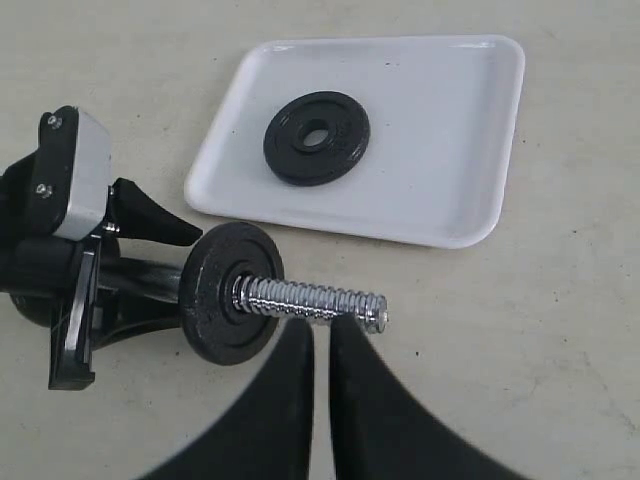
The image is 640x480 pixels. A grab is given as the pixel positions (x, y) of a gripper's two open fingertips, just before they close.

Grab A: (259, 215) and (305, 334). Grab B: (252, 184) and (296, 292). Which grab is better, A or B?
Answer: A

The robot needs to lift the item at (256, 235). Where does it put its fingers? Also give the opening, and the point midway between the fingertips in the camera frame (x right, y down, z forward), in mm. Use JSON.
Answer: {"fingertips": [[198, 372], [300, 268]], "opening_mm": 83, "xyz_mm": [-39, 59, 289]}

